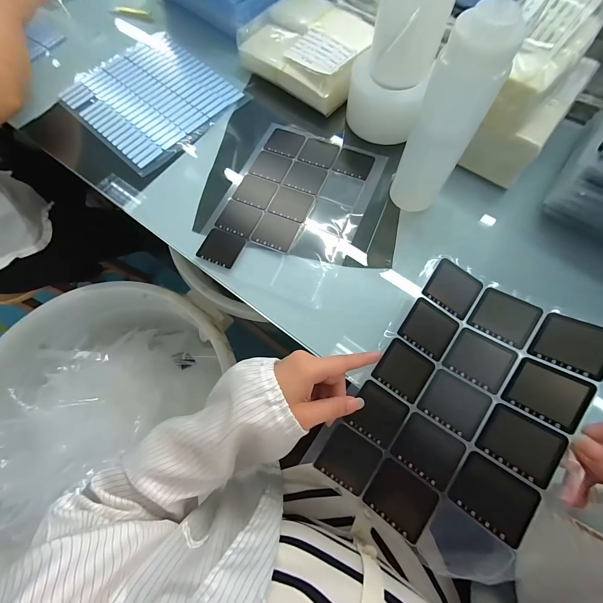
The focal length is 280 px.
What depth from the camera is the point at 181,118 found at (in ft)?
1.592

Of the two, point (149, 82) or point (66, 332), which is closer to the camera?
point (149, 82)

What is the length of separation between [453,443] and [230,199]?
0.414m

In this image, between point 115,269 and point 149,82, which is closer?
point 149,82

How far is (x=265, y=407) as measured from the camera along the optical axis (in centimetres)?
24.9

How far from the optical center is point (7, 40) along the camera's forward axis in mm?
450

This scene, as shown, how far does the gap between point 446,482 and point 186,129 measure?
1.971ft

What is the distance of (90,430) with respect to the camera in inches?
20.65

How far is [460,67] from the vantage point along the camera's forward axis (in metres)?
0.252

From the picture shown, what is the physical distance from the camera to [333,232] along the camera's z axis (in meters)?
0.404

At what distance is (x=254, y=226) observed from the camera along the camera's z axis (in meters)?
0.406

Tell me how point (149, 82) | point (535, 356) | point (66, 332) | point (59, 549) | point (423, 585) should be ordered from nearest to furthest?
1. point (59, 549)
2. point (535, 356)
3. point (423, 585)
4. point (149, 82)
5. point (66, 332)

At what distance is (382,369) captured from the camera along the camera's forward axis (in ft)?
0.971

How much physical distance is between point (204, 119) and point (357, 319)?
424 mm

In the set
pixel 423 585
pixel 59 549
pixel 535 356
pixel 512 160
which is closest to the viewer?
pixel 59 549

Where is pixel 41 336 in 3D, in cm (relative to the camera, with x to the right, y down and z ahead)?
(-55.6, 7.6, 60.8)

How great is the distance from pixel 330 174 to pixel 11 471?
29.71 inches

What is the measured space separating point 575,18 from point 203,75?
0.540 meters

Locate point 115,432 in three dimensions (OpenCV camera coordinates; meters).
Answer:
(-0.346, 0.242, 0.527)

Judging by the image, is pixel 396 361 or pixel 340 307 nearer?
pixel 396 361

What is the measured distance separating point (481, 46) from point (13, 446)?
34.99 inches

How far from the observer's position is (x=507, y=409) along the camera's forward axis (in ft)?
0.891

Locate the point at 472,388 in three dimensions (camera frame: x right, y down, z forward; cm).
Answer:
(17.3, 8.8, 28.8)
